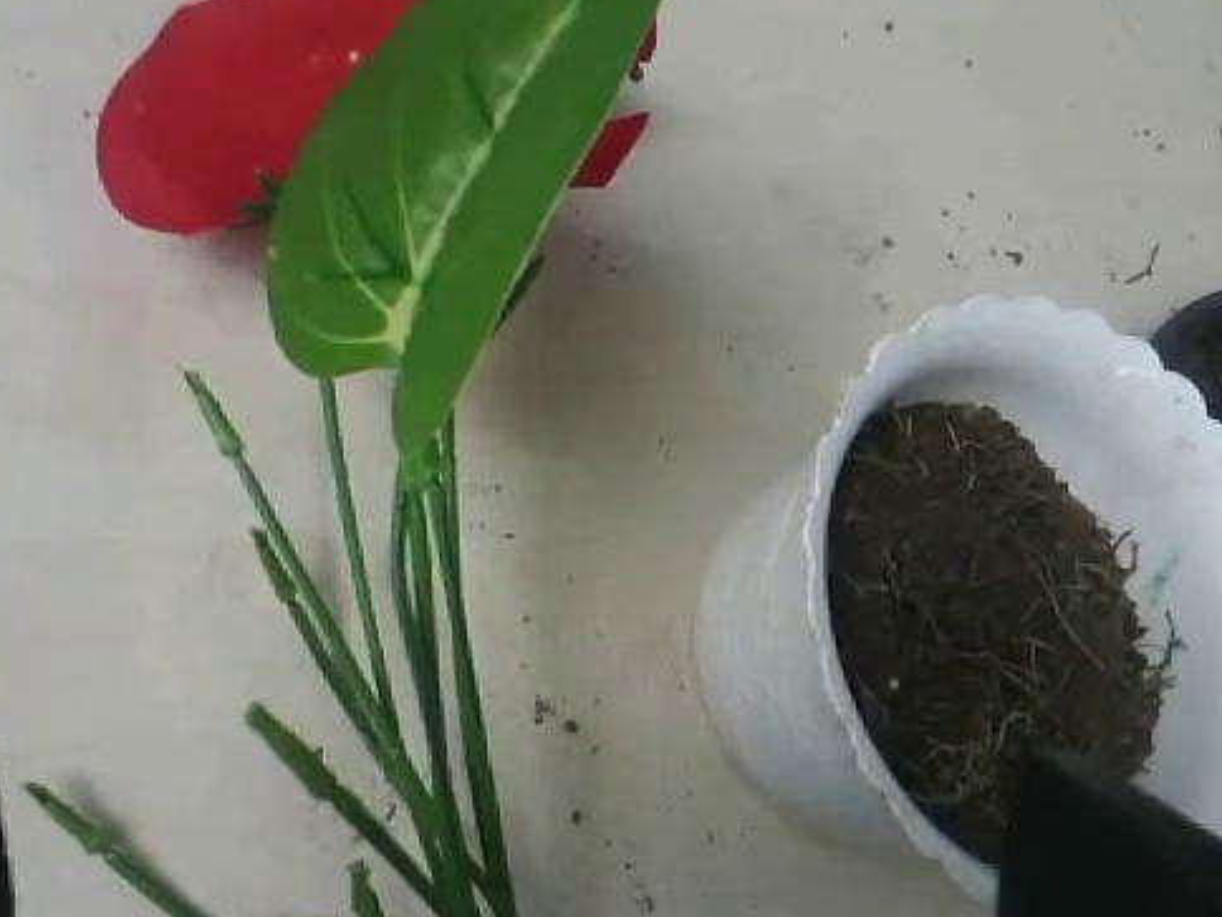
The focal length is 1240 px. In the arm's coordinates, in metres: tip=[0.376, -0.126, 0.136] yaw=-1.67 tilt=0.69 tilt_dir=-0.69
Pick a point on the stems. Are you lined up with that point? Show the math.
Stems: pixel (445, 799)
Where the gripper would land, going straight down: (195, 808)
Error right in the picture ≈ 0.050 m
Error up in the picture ≈ 0.001 m
Picture right, in the arm's axes = (cos(yaw), sin(yaw)) = (cos(-1.67), sin(-1.67)) = (-0.099, -0.995)
Picture up, in the arm's axes = (-sin(yaw), cos(yaw)) = (0.995, -0.099)
Move = error right × picture right + error up × picture up = 0.050 × (-0.099, -0.995) + 0.001 × (0.995, -0.099) = (-0.004, -0.050) m
Target = tip + move = (0.376, -0.126) + (-0.004, -0.050) = (0.372, -0.176) m
Length of the move = √((-0.004)² + (-0.050)²) = 0.050 m
Lined up (within 0.02 m)? 0.050 ≥ 0.02, so no
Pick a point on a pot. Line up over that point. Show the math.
Pot: pixel (773, 650)
Where the gripper would land, going straight down: (195, 808)
Error right in the picture ≈ 0.100 m
Error up in the picture ≈ 0.030 m
Picture right, in the arm's axes = (cos(yaw), sin(yaw)) = (cos(-1.67), sin(-1.67)) = (-0.099, -0.995)
Picture up, in the arm's axes = (-sin(yaw), cos(yaw)) = (0.995, -0.099)
Move = error right × picture right + error up × picture up = 0.100 × (-0.099, -0.995) + 0.030 × (0.995, -0.099) = (0.020, -0.102) m
Target = tip + move = (0.376, -0.126) + (0.020, -0.102) = (0.396, -0.228) m
Length of the move = √(0.020² + (-0.102)²) = 0.104 m
Lined up to begin with (within 0.02 m)? 0.104 ≥ 0.02, so no
